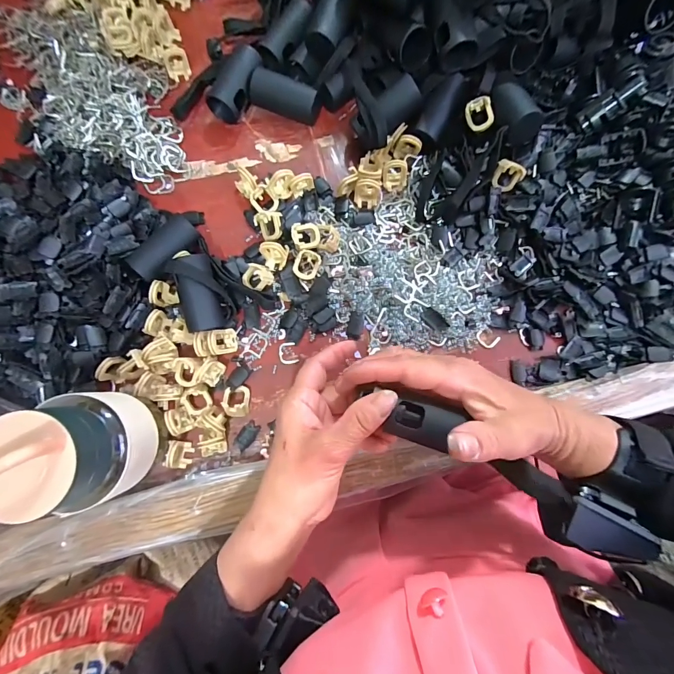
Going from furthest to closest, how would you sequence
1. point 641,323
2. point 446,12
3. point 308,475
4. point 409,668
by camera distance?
point 641,323
point 446,12
point 308,475
point 409,668

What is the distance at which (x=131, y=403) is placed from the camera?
0.854 ft

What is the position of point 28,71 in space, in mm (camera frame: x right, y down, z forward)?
(-294, -253, 336)

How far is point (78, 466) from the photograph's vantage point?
0.201 metres

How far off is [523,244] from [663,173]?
0.404 ft

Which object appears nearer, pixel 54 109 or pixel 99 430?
pixel 99 430

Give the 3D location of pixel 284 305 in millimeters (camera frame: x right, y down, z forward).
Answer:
(-48, -29, 321)

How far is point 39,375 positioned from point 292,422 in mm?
227

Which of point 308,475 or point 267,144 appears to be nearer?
point 308,475

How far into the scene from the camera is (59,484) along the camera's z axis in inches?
7.79

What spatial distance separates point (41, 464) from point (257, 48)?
0.370 metres

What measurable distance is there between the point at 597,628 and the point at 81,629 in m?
0.782

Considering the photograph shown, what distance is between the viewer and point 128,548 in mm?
274

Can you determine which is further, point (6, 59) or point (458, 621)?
point (6, 59)

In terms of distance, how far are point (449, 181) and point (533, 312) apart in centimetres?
14.0

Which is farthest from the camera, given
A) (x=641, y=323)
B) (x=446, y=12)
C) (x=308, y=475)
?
(x=641, y=323)

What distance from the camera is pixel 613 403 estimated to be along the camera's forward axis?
0.302 meters

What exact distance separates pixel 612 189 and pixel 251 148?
1.108ft

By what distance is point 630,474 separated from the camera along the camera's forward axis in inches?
8.59

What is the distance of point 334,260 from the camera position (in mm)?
315

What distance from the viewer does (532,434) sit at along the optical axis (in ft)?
0.659

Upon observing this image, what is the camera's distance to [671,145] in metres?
0.297

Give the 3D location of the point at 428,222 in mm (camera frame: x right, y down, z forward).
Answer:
(85, -106, 326)
